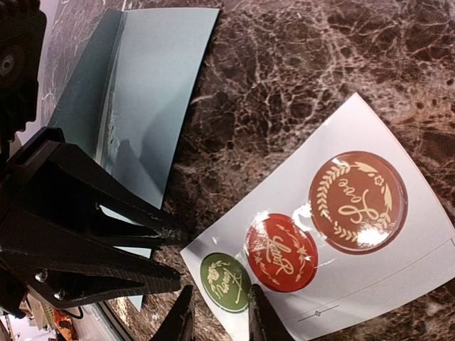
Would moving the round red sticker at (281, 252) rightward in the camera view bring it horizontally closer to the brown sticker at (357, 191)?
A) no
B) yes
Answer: B
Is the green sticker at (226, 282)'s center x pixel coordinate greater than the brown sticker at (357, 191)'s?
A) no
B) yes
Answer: A
